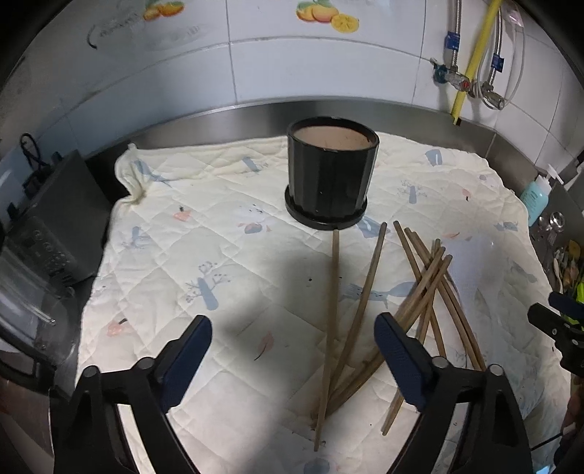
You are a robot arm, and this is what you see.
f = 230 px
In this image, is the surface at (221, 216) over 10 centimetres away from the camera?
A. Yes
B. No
A
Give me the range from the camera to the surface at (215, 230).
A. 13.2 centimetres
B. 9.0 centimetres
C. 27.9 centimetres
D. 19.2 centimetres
C
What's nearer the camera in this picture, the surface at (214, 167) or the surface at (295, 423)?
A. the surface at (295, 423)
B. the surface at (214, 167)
A
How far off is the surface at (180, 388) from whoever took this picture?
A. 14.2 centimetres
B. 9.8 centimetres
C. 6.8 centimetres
C
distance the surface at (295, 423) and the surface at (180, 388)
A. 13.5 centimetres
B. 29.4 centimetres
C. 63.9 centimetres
A
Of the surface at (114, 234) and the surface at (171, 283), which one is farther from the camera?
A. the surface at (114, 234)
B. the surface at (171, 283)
A
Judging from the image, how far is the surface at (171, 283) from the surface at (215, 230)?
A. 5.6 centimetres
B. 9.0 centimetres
B
